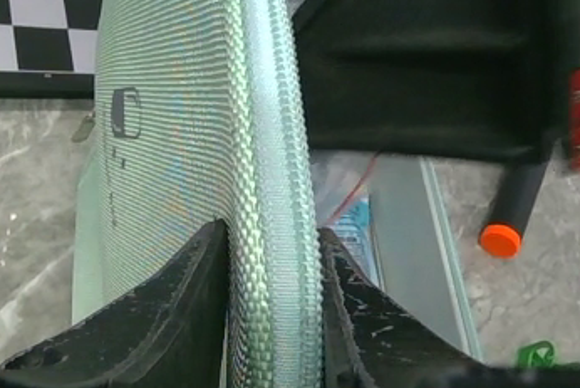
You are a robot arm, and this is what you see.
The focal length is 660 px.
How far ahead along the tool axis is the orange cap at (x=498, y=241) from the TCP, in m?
I'd say 0.222 m.
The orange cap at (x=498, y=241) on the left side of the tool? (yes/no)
No
